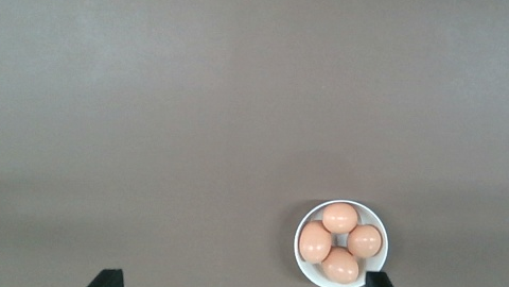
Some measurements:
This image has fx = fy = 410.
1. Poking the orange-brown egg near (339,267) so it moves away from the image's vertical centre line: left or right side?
left
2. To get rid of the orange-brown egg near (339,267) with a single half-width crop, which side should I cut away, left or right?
right
